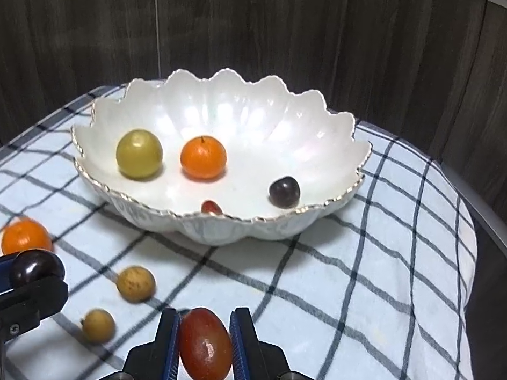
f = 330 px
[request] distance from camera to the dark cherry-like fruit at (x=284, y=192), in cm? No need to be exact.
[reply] Its depth is about 29 centimetres.
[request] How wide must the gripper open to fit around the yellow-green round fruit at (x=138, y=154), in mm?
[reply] Maybe 46 millimetres.
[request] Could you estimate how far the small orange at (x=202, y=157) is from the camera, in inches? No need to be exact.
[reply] 12 inches, roughly.
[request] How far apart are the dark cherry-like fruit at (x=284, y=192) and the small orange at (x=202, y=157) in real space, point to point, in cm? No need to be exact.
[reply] About 8 centimetres, straight-line.
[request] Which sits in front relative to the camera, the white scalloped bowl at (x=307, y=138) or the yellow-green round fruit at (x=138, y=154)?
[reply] The yellow-green round fruit.
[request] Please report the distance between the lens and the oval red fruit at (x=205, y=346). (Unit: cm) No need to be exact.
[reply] Depth: 11 centimetres.
